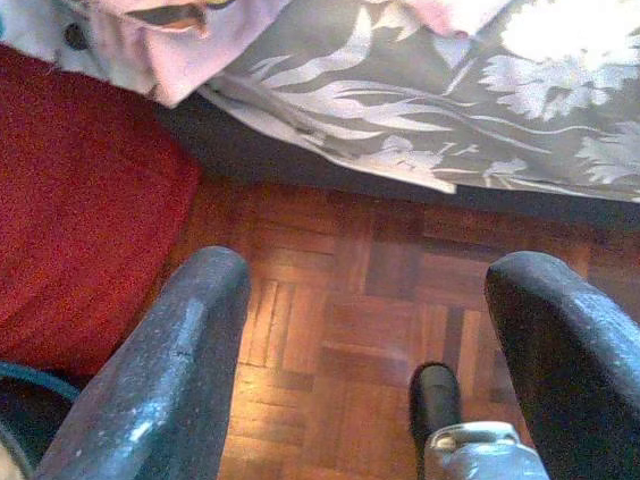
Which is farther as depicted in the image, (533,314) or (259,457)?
(259,457)

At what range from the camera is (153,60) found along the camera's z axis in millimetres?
318

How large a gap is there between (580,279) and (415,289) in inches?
24.07

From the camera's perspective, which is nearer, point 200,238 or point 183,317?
point 183,317

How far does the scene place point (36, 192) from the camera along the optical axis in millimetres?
476

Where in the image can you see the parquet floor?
(345, 316)

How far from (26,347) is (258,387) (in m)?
0.304

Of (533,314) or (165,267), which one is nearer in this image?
(533,314)

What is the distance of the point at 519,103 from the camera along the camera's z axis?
329 mm

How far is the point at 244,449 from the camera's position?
2.169ft

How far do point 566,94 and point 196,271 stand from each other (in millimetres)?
322

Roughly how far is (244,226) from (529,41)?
50.5 cm

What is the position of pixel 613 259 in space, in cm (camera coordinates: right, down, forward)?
(44.2, 2.9, 66.1)

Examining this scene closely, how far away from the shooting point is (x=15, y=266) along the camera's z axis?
0.481m

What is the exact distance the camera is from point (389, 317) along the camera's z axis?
67.6 centimetres

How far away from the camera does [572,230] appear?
0.672 m

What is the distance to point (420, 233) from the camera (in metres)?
0.695

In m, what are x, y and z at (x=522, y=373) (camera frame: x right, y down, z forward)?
(0.039, 0.026, 0.085)
